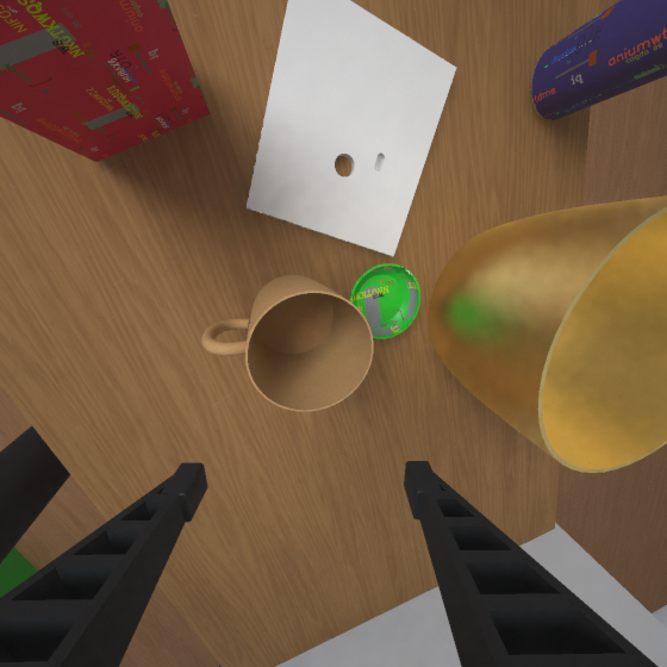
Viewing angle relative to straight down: 23 deg
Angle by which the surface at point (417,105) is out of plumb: 90 deg
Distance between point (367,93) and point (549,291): 22.8 cm
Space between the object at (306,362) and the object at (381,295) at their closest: 1.2 cm
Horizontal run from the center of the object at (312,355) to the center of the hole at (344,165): 15.5 cm
